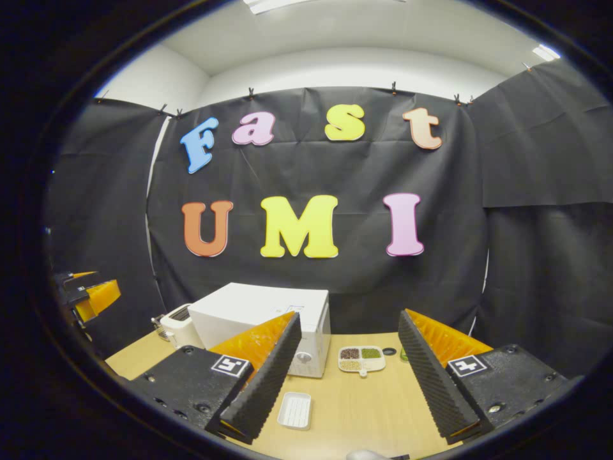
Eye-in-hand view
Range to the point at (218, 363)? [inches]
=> The point at (218, 363) sits 2.7 in from the camera.
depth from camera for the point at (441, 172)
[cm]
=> Seen from the camera, the point at (441, 172) lies at a depth of 75.9 cm.
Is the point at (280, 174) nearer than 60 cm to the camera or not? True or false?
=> False.
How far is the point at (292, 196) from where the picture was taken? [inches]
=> From the lens, the point at (292, 196) is about 36.6 in away.
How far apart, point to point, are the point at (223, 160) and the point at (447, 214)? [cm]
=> Between the point at (223, 160) and the point at (447, 214), the distance is 114.7 cm.
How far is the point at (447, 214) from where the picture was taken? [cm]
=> The point at (447, 214) is at a depth of 77.2 cm.
